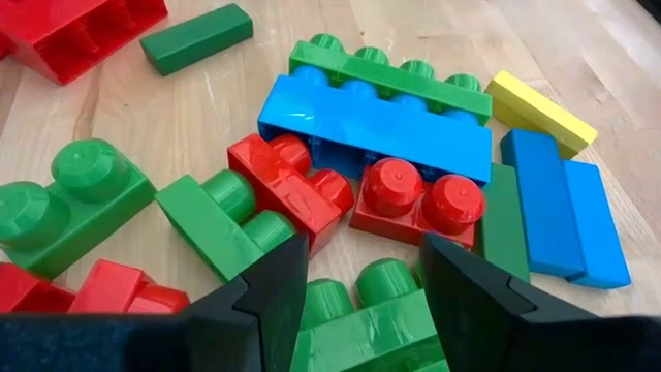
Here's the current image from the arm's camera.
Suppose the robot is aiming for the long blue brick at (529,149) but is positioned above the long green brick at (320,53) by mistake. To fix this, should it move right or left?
right

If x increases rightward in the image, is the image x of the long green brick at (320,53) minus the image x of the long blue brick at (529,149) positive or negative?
negative

